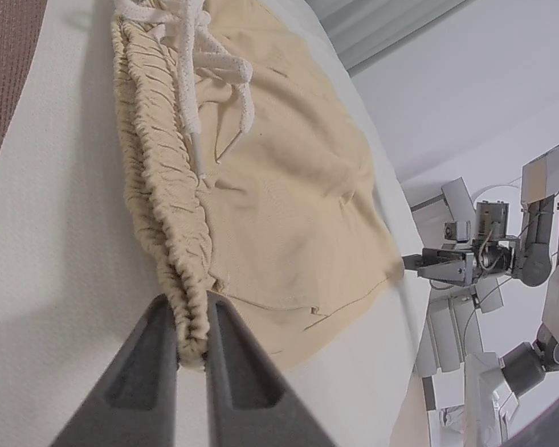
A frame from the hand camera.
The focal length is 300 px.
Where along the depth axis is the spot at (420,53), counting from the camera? 1917 mm
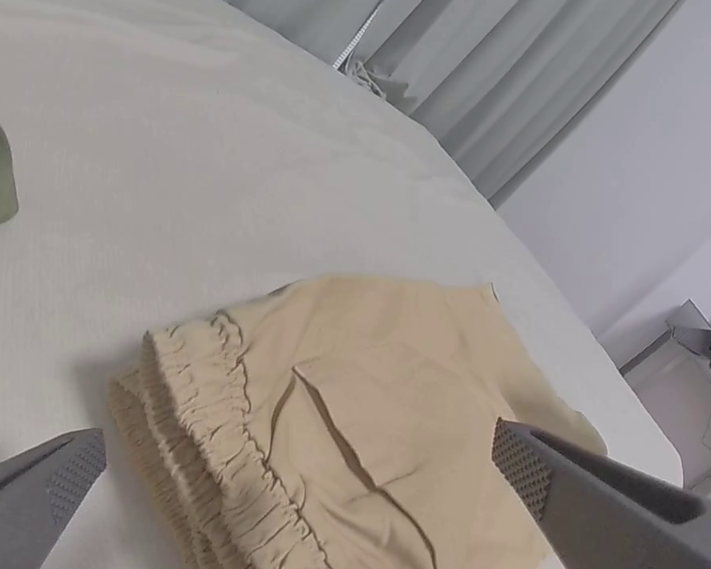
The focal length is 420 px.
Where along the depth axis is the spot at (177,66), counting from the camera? 391 mm
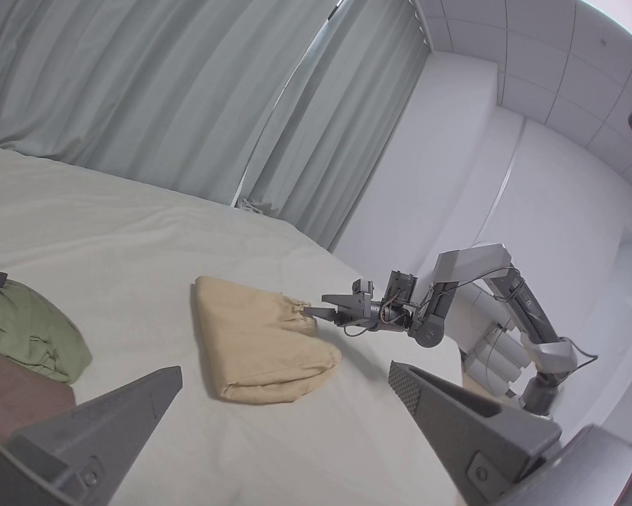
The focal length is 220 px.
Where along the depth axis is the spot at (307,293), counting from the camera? 682 mm
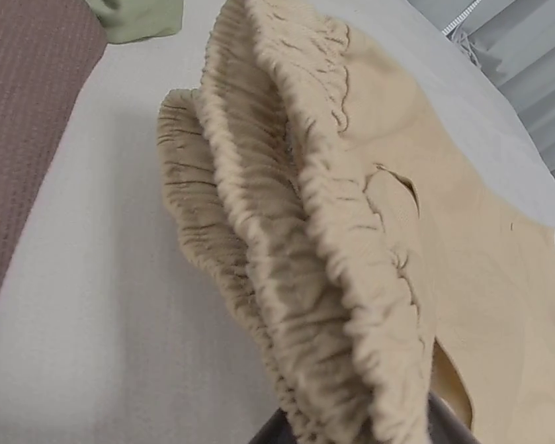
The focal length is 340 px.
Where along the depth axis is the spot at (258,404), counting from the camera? 107 mm
